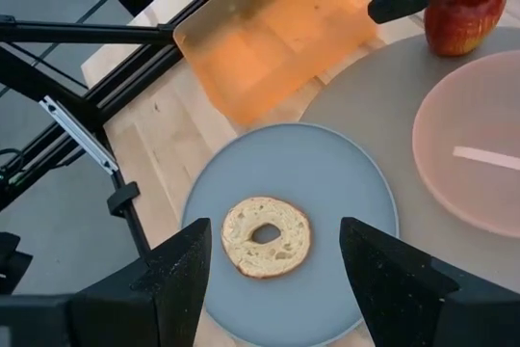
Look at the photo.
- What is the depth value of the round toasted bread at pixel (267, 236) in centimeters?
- 37.5 centimetres
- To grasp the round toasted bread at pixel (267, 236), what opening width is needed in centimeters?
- 10.6 centimetres
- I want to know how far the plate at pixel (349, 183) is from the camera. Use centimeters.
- 36.2 centimetres
